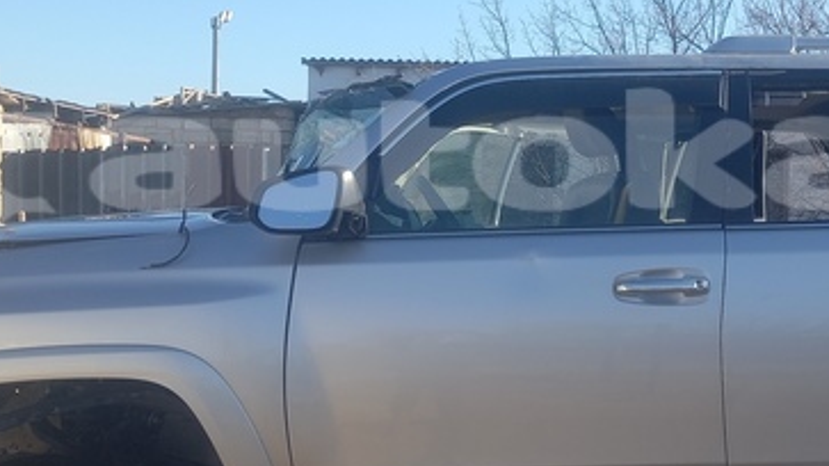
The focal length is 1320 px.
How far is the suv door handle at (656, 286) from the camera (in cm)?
337.0
